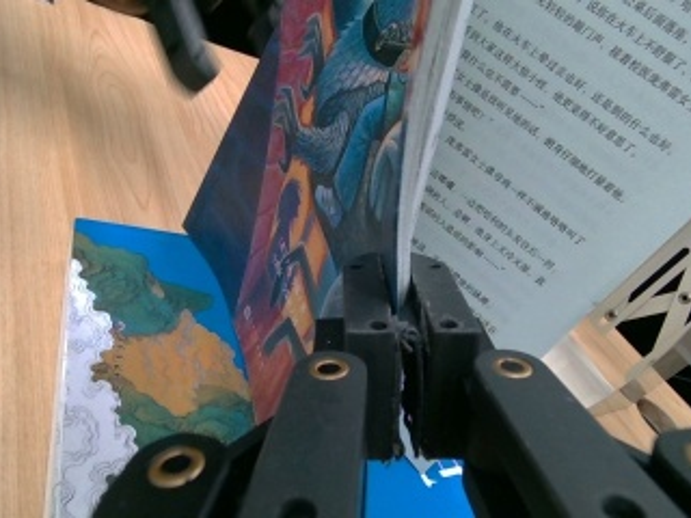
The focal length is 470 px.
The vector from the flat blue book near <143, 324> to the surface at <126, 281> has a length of 2.4 cm.
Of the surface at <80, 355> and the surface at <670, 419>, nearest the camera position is the surface at <80, 355>.
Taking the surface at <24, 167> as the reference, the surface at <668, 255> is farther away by 12.2 cm.
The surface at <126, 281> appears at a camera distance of 20.0 cm.
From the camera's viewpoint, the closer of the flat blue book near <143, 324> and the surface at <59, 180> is the flat blue book near <143, 324>.
